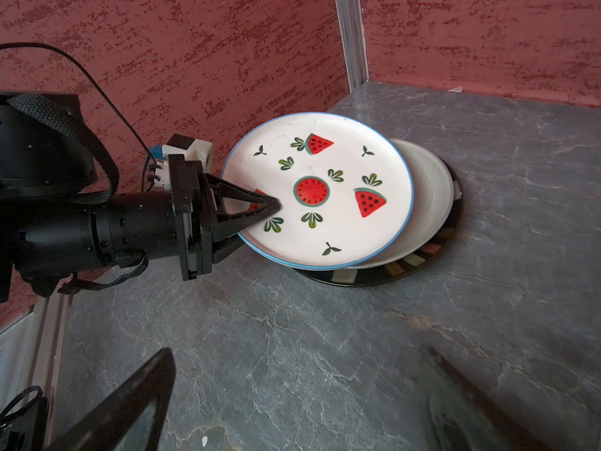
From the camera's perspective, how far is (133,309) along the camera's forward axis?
0.353 metres

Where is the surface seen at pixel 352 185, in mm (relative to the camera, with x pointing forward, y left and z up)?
(289, -58, 43)

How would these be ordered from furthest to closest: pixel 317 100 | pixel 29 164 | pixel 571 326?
1. pixel 317 100
2. pixel 571 326
3. pixel 29 164

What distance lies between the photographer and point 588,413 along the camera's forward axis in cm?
17.0

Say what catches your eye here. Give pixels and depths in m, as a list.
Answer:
- dark striped plate (422,262): 0.238 m
- white plate (430,203): 0.271 m

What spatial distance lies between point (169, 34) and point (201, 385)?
0.464m

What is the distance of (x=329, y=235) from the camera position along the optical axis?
258 millimetres

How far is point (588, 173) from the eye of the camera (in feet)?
0.895

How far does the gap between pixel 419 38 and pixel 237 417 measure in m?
0.602

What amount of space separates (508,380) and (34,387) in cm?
50.1

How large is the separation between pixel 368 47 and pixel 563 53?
0.335m

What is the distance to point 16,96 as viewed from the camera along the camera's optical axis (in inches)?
5.42

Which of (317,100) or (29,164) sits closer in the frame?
(29,164)

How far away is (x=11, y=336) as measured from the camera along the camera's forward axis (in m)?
0.398

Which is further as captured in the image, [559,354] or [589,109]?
[589,109]

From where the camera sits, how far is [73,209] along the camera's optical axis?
0.586 ft

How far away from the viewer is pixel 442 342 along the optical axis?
0.713 ft

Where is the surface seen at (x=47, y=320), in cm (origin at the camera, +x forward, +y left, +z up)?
(39.8, 41.2, -14.4)
